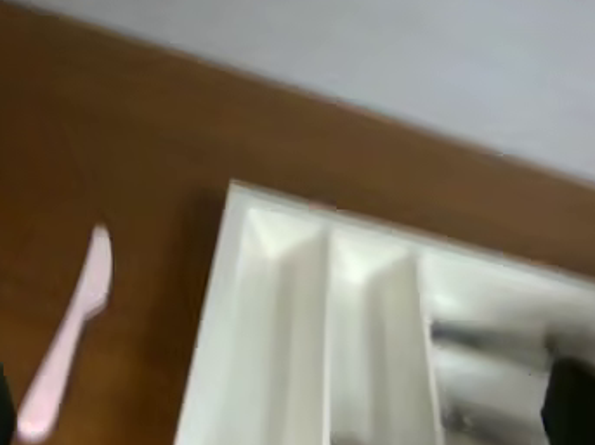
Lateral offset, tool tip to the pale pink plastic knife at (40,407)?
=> 0.157m left.
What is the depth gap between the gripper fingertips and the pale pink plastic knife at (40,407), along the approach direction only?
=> About 0.192m.
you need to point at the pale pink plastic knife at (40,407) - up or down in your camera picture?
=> Down.
